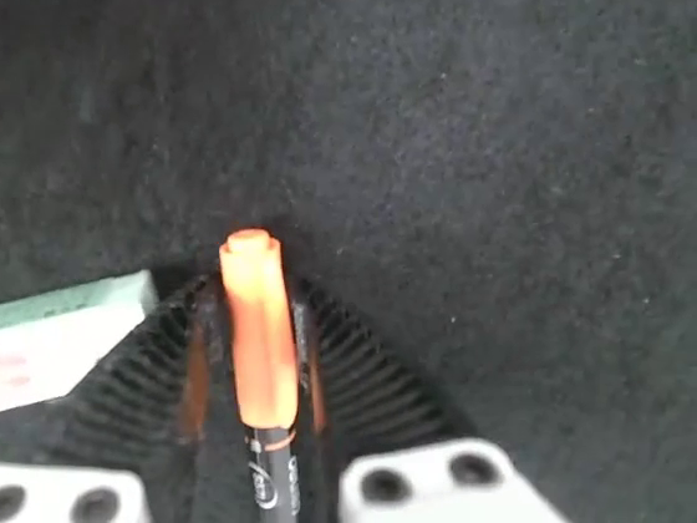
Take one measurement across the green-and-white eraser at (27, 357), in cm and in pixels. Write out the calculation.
Actual size ≈ 2.4 cm
Edges: (13, 301), (38, 401)
Size in pixels = √((38 − 13)² + (401 − 301)²) = 103 px
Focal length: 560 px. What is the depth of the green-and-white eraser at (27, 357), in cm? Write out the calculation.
Depth = focal length × actual size ÷ size in pixels = 560 × 2.4 ÷ 103 = 13.0 cm
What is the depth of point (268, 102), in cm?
12.8
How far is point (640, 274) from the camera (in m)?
0.145
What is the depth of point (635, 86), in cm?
13.1
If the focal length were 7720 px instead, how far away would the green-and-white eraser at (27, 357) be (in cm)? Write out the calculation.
Depth = focal length × actual size ÷ size in pixels = 7720 × 2.4 ÷ 103 = 179.9 cm
